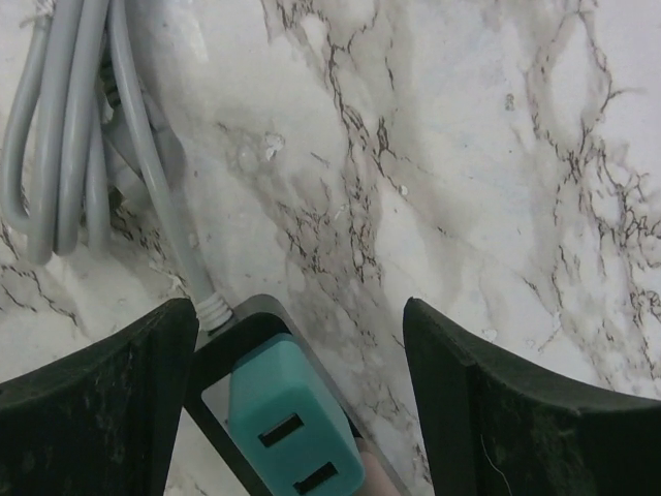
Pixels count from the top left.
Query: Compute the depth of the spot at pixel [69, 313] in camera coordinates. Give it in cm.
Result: 18.3
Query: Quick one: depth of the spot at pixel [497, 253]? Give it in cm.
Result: 21.1
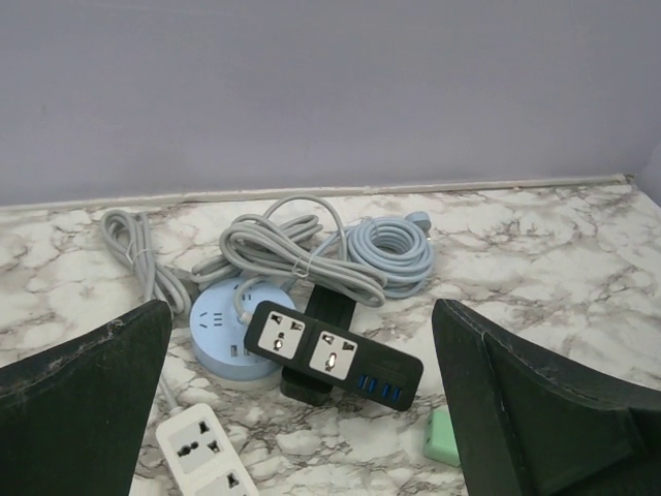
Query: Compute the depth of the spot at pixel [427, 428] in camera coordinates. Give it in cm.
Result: 42.6
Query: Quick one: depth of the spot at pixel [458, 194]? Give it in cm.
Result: 71.8
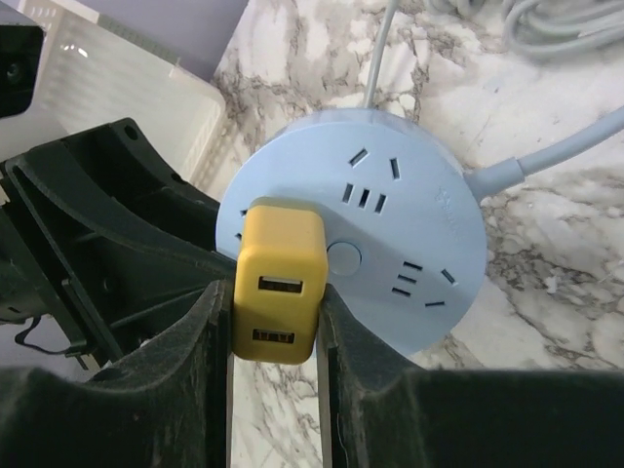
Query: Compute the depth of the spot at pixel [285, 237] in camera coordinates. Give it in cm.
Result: 12.5
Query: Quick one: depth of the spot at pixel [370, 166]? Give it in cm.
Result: 15.1
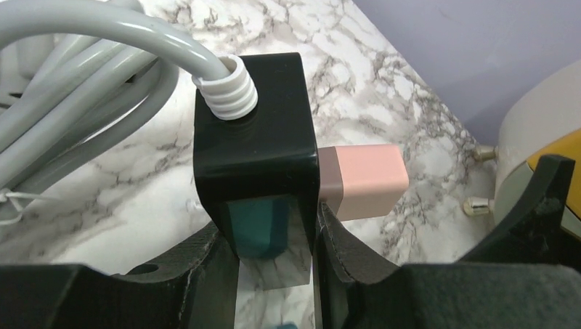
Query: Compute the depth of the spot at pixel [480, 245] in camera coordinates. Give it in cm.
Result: 22.2
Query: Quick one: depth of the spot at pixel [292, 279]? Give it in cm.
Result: 16.6
